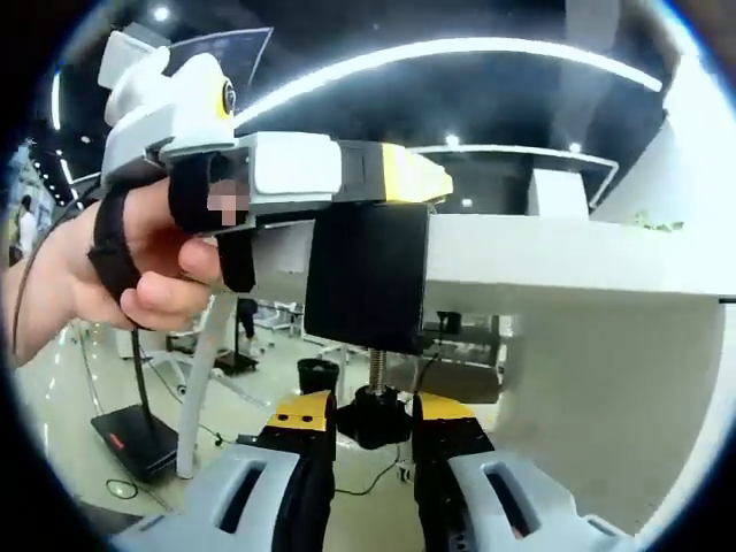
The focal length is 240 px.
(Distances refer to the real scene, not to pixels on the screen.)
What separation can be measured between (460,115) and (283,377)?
3.252 m

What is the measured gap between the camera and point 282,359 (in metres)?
2.066

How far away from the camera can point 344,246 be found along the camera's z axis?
0.306 ft

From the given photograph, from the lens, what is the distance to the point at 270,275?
0.120 metres

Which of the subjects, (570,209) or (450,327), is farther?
(570,209)

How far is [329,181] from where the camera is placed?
0.258 feet

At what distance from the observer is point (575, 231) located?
0.062 metres

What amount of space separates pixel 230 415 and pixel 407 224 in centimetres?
139.3

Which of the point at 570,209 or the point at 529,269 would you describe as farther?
the point at 570,209

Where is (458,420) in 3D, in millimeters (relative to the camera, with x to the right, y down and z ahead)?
(29, 53, 75)

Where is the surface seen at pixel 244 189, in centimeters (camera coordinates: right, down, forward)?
(-4.8, -3.1, 7.2)

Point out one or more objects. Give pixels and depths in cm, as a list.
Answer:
- black knob [376,416]: 9.8 cm
- black fixture block [369,276]: 8.7 cm
- white leg [202,380]: 50.8 cm
- threaded screw [376,367]: 10.6 cm
- white desk [553,265]: 6.4 cm

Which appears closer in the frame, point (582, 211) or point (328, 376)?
point (328, 376)

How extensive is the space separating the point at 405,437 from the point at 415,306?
0.220 feet

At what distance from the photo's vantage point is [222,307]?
1.816 ft

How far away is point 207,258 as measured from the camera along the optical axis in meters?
0.086

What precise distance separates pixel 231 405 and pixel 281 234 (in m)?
1.443

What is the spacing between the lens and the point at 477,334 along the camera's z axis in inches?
45.49
